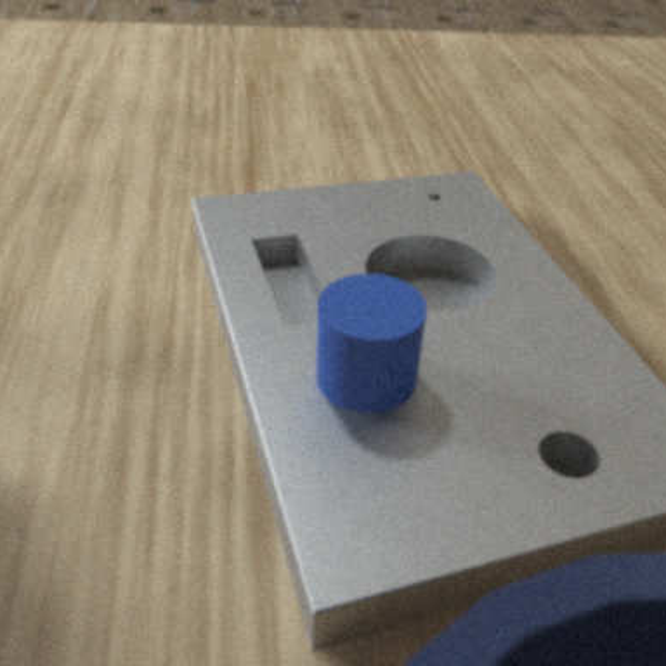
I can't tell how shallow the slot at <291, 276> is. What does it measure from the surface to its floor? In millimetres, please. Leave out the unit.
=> 11
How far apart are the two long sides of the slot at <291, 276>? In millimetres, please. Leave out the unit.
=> 18
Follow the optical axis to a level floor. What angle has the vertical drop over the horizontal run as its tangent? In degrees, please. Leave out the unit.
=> 40
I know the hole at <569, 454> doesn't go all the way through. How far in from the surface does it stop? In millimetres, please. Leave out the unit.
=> 13
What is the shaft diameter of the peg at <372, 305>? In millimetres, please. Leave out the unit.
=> 31
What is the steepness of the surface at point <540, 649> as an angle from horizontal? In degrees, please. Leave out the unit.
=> 90
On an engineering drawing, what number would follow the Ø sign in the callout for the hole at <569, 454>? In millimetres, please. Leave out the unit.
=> 18
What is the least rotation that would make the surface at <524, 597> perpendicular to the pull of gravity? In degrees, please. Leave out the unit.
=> 0
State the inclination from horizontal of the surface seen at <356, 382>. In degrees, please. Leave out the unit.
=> 90
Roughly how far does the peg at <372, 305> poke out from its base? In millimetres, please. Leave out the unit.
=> 28
